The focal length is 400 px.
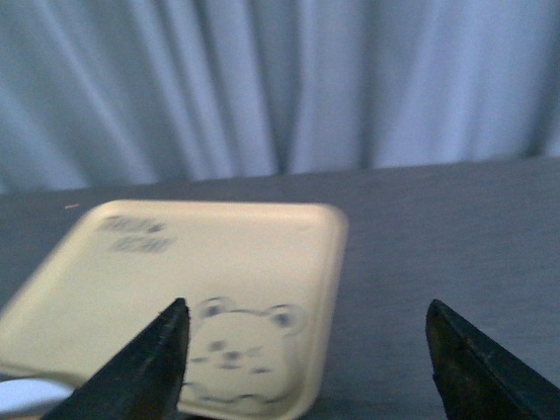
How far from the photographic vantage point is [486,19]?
35.7 centimetres

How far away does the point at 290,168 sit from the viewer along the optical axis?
49.4cm

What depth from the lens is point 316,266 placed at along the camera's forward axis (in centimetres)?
37.0

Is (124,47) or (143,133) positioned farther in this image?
(143,133)

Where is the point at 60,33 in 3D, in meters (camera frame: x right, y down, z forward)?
(-0.228, -0.183, 0.416)

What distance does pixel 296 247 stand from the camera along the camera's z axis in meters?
0.395

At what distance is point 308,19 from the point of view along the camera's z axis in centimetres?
37.2

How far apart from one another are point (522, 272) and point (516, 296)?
0.026m

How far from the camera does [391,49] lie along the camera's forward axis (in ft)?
1.252

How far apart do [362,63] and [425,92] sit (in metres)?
0.069

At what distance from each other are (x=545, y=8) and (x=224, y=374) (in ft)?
1.375

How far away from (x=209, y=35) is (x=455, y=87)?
245 millimetres

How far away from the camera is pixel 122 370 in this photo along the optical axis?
7.2 cm

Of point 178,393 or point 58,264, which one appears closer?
point 178,393

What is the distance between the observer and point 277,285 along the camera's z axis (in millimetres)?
361

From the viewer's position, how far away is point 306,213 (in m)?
0.424

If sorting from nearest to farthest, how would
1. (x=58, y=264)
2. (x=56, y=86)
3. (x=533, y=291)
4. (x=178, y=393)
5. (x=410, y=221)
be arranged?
(x=178, y=393) → (x=533, y=291) → (x=410, y=221) → (x=58, y=264) → (x=56, y=86)

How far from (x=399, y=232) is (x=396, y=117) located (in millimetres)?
123

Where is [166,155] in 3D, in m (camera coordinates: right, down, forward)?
(-0.145, -0.070, 0.515)

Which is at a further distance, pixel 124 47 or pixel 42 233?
pixel 42 233

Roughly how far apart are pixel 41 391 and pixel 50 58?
13.79 inches

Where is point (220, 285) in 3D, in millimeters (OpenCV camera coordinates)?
(-55, 70, 371)

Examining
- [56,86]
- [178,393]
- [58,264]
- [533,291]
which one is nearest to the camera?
[178,393]
